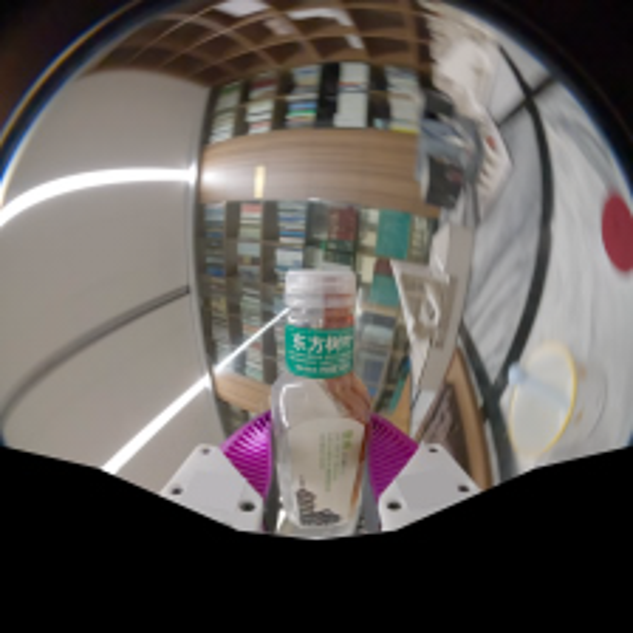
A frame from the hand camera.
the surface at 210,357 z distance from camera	11 ft
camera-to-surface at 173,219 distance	8 ft
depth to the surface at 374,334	8 ft
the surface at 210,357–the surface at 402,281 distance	11 ft
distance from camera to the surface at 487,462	1 ft
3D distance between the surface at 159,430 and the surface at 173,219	10 ft
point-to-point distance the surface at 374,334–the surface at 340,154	6 ft
